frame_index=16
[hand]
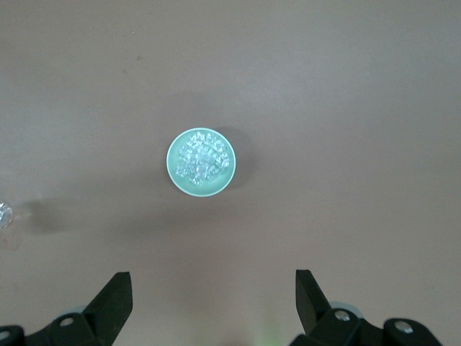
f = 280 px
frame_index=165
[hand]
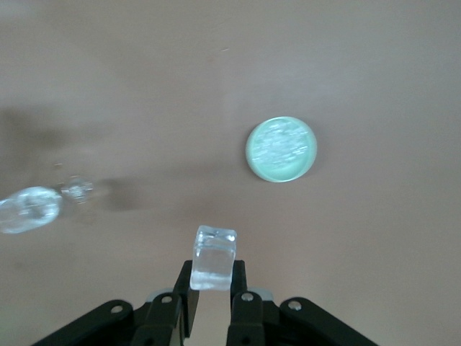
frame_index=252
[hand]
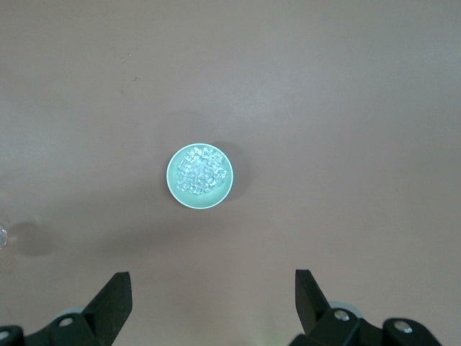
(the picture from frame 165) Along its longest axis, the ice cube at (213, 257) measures 0.031 m.
